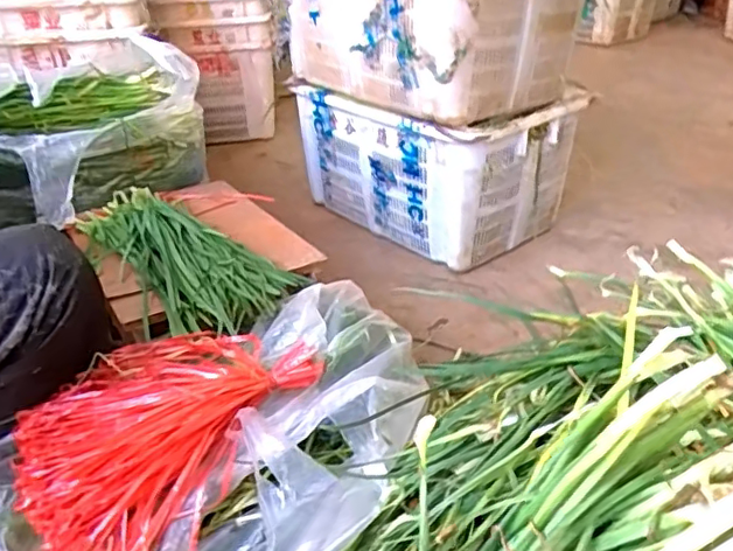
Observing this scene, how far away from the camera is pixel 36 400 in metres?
0.818

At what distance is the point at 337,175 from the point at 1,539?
1.191 metres

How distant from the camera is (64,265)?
2.428 ft

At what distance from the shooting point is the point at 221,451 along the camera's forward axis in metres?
0.750

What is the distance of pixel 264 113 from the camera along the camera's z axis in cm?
222.5

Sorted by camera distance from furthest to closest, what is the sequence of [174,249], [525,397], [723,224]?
1. [723,224]
2. [174,249]
3. [525,397]

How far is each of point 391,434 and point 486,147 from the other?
2.609 feet

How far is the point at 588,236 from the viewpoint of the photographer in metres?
1.729

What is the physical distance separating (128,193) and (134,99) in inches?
9.43

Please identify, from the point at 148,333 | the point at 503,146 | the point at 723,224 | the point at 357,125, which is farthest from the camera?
the point at 723,224

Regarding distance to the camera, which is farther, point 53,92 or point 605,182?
point 605,182

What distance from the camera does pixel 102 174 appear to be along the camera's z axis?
1.215 metres

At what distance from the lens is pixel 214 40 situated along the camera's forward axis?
1.933 meters

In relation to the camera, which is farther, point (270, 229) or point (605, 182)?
point (605, 182)

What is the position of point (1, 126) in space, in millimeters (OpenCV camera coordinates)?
(-627, -256, 1114)

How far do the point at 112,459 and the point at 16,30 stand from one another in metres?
1.014

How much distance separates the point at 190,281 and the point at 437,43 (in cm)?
68.4

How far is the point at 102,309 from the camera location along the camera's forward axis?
2.832 ft

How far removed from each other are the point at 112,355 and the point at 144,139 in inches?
20.14

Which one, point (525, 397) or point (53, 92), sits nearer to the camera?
point (525, 397)

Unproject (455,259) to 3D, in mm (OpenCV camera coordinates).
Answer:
(214, -38, 1552)

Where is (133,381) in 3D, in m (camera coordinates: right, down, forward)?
(-0.301, 0.137, 0.837)

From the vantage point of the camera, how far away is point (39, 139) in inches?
42.40
